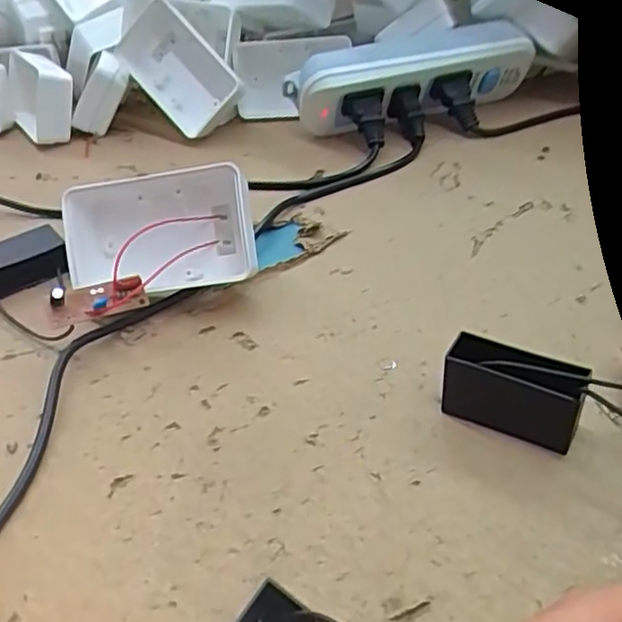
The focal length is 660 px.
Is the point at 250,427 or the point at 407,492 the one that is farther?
the point at 250,427

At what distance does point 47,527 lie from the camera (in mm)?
232

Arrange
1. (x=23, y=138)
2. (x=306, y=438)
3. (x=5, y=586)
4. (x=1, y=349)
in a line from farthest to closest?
(x=23, y=138) > (x=1, y=349) > (x=306, y=438) > (x=5, y=586)

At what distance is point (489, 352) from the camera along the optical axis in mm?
243

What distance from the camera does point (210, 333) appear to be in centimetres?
31.2

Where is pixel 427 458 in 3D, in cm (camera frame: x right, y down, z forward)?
(4.3, 5.4, 24.3)

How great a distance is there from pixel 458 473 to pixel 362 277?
0.130 m

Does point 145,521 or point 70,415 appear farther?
point 70,415

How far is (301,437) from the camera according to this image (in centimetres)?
25.5

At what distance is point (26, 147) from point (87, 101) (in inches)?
2.65

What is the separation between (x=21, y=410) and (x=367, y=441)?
14.7cm

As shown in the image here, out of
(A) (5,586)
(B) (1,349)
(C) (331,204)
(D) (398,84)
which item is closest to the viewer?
(A) (5,586)

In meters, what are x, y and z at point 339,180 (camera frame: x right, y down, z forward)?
(0.018, -0.084, 0.425)

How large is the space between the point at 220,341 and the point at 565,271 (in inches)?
6.73

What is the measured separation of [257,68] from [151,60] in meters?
0.080

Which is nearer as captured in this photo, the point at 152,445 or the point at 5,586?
the point at 5,586

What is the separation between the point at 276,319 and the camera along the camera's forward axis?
31.8 cm

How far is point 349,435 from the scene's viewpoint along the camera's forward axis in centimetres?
25.5

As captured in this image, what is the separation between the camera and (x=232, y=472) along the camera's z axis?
246 mm

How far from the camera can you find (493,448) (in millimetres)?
245

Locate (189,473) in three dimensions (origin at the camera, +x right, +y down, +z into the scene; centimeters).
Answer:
(-4.5, 6.0, 24.6)

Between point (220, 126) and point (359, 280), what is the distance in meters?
0.238

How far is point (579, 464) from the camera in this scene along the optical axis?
0.236m
